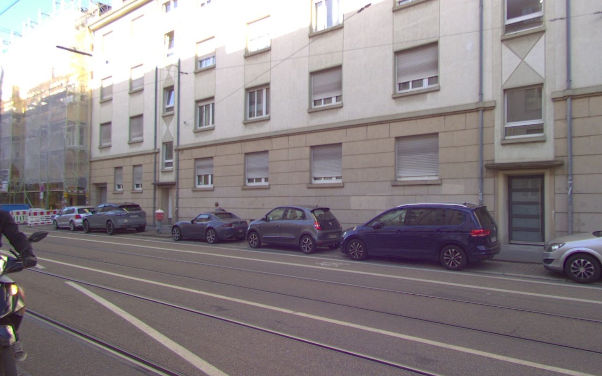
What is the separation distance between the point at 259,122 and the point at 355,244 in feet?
33.5

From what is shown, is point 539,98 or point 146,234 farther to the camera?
point 146,234

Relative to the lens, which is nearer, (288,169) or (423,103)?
(423,103)

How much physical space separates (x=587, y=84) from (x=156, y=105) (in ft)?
73.8

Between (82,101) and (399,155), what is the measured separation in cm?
2565

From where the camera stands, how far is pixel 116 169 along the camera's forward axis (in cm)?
2933

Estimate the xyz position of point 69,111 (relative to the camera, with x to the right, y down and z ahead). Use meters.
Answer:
(-17.91, -5.77, 32.37)

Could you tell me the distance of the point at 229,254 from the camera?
1304 cm

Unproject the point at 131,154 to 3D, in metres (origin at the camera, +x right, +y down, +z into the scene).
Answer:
(-11.18, -2.13, 27.56)

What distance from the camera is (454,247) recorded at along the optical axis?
10.2 meters

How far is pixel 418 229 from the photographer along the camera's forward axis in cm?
1078

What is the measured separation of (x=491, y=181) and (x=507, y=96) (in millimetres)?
2723

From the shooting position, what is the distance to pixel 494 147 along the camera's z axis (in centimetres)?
1340

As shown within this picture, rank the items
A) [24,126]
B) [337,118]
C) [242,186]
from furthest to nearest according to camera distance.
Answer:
[24,126]
[242,186]
[337,118]

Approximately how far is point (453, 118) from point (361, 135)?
145 inches

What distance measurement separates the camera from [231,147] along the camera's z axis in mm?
21468

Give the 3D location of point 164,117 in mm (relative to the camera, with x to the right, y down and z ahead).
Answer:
(-8300, -4175, 25472)

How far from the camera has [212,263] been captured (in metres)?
10.6

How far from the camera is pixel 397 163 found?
15716mm

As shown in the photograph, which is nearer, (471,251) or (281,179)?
(471,251)

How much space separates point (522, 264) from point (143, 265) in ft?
32.0

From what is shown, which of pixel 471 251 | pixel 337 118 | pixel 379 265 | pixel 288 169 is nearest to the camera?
pixel 471 251

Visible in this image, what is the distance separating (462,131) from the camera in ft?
46.2
